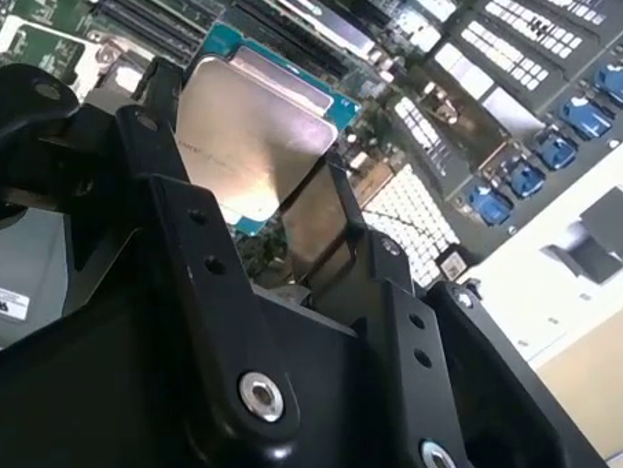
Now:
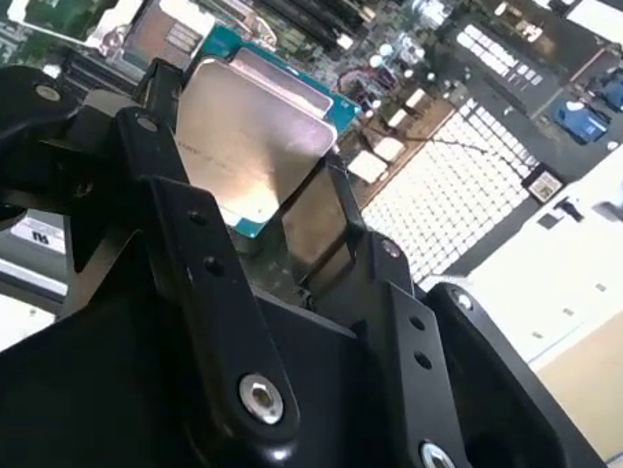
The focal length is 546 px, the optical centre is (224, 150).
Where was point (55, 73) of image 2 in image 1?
hidden
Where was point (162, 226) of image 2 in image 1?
on the gripper
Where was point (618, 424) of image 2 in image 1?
[611, 427]
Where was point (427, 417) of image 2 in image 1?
on the gripper
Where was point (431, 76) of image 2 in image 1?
[373, 141]
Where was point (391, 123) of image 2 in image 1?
hidden
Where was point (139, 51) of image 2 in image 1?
hidden
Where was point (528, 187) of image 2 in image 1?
[440, 265]
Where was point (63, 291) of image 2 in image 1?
hidden
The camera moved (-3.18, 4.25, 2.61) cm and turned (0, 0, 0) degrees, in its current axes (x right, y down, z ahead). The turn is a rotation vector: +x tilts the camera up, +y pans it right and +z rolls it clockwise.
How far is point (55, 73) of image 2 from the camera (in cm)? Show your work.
In image 1: hidden, so can't triangulate
Depth by eye ≈ 33.2 cm
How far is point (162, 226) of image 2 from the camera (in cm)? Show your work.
In image 1: it moves with the camera, so can't triangulate
Depth by eye ≈ 8.2 cm
